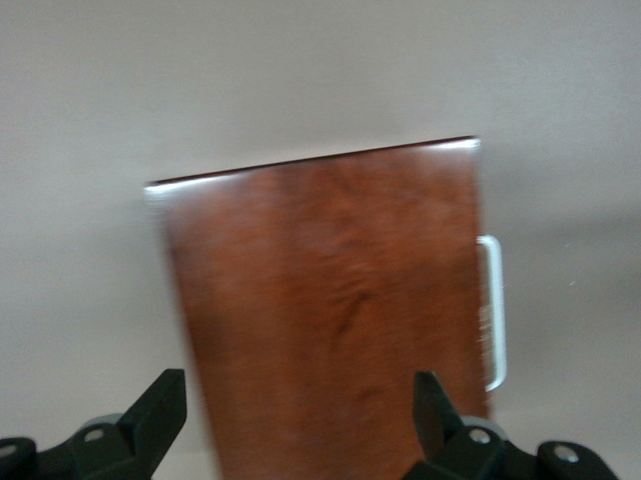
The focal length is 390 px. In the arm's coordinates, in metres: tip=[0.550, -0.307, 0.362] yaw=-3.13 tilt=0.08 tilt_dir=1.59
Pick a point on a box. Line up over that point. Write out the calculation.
Box: pixel (331, 319)
Spot straight below the gripper: (310, 288)
Offset right in the picture ≈ 0.017 m
Offset up in the picture ≈ -0.027 m
Picture right, in the arm's axes = (cos(yaw), sin(yaw)) = (cos(-3.13), sin(-3.13)) = (-1.000, -0.012)
Picture up, in the arm's axes = (-sin(yaw), cos(yaw)) = (0.012, -1.000)
Move = offset right × picture right + offset up × picture up = 0.017 × (-1.000, -0.012) + (-0.027) × (0.012, -1.000) = (-0.017, 0.027) m
New position = tip + move = (0.550, -0.307) + (-0.017, 0.027) = (0.533, -0.280) m
Length of the move = √((-0.017)² + 0.027²) = 0.032 m
Already lined up (within 0.02 m)? 0.032 ≥ 0.02, so no
